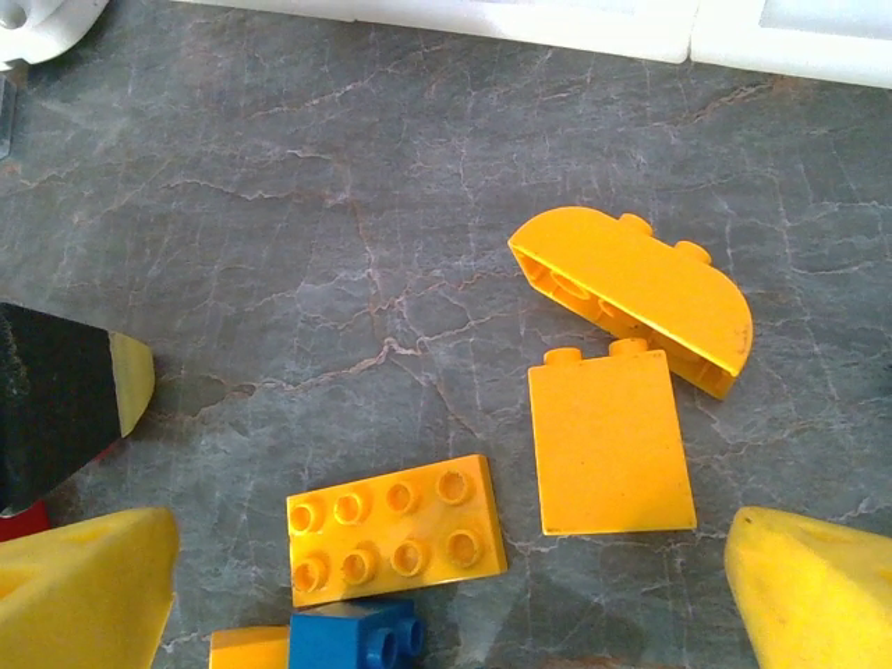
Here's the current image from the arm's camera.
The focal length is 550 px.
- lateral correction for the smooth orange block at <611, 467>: right
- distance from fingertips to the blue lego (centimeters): 6
